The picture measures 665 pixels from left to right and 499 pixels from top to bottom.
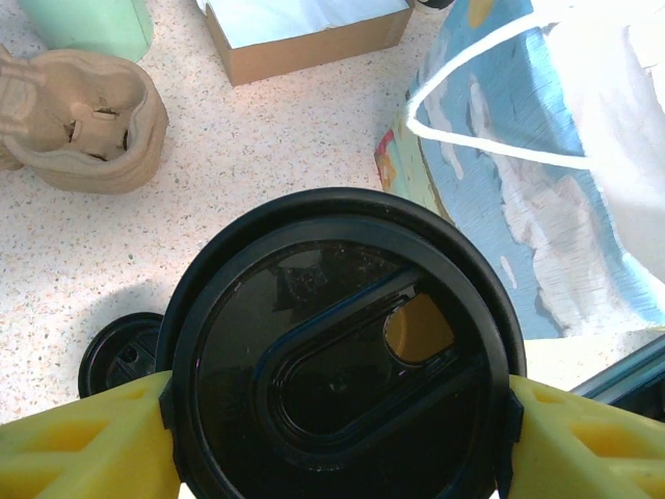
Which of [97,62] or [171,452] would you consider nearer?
[171,452]

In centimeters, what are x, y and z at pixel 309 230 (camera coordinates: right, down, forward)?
(-0.5, -0.4, 8.8)

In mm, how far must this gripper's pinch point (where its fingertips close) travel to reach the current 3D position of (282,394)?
13

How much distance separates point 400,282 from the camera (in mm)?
89

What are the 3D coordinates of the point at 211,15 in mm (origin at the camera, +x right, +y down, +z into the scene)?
(-119, -231, 395)

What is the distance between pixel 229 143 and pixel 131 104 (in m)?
0.10

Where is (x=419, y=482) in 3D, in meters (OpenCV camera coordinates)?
(0.019, 0.050, 0.087)

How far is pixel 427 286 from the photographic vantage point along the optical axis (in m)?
0.09

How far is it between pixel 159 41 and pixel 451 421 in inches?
18.92

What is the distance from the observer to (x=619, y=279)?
0.16 metres

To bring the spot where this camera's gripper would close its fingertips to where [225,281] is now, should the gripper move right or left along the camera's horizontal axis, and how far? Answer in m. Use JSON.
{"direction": "left", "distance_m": 0.024}

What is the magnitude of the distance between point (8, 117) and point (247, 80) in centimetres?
21.6

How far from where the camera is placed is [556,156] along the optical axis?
0.17 meters

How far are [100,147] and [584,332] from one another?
38.2cm

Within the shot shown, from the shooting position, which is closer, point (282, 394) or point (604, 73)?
point (282, 394)

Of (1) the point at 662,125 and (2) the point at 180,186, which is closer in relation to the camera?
(1) the point at 662,125

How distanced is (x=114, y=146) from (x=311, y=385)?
13.43 inches

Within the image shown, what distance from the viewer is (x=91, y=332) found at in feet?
1.16

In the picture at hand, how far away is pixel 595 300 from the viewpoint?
0.18m

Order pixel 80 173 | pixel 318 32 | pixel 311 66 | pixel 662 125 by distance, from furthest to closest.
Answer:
pixel 311 66 > pixel 318 32 > pixel 80 173 > pixel 662 125

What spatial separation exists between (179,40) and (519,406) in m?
0.48

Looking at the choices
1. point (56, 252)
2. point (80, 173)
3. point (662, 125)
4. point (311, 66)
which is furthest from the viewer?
point (311, 66)

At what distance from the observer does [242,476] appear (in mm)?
86

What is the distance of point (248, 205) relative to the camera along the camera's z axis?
0.40m

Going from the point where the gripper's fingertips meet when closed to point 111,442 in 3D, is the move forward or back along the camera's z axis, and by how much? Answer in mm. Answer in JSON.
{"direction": "back", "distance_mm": 30}

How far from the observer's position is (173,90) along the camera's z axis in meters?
0.42

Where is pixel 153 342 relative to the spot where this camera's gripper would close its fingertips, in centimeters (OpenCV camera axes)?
(-14.3, 4.0, 22.5)
